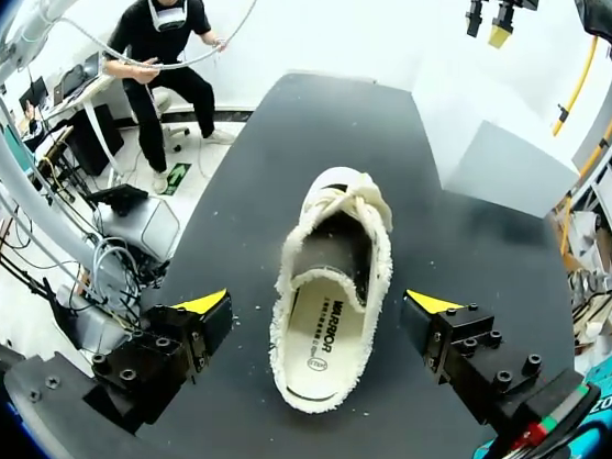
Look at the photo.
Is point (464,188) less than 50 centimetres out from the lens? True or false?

true

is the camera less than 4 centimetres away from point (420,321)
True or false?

false

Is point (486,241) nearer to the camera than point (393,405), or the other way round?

point (393,405)

